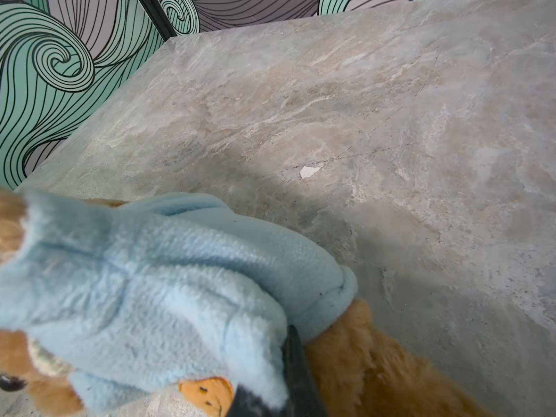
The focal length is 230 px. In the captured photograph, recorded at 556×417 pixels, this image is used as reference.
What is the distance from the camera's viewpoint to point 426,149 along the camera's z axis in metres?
0.211

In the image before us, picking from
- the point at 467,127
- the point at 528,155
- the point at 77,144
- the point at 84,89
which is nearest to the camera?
the point at 528,155

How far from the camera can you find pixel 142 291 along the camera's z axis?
6.5 cm

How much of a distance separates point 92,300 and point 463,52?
1.206 ft

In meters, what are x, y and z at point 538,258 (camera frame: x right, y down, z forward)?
(0.163, 0.029, 0.148)

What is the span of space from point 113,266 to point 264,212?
17.2 cm

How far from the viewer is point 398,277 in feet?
0.547

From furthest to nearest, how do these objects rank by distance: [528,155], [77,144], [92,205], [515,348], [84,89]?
[84,89] > [77,144] > [528,155] > [515,348] > [92,205]

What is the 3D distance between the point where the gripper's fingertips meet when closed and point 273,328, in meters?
0.033

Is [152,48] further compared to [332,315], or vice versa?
[152,48]

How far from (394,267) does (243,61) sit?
403 millimetres

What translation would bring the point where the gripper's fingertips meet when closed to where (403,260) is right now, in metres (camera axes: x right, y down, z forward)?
(0.093, -0.014, 0.076)

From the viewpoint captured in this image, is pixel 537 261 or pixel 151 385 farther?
pixel 537 261

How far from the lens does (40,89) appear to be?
1.581ft

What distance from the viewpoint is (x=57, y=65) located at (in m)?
0.495

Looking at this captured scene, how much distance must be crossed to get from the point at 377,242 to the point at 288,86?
0.807 feet

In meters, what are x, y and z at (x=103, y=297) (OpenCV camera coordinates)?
(-0.046, 0.022, 0.062)

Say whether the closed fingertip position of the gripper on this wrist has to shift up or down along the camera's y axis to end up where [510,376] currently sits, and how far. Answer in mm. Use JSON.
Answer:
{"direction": "down", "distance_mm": 35}

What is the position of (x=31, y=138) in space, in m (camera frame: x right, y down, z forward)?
(-0.519, -0.138, 0.487)

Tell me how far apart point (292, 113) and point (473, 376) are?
0.900 ft

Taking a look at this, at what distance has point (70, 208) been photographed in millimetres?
61

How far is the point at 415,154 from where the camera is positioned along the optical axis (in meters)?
0.212

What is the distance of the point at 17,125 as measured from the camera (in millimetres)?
467

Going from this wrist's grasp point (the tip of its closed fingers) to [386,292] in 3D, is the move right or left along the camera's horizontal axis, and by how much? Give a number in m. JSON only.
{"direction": "right", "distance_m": 0.077}

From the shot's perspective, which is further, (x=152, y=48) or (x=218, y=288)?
(x=152, y=48)

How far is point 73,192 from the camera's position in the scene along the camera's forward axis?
1.218 ft

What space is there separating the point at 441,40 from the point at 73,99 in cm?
70.9
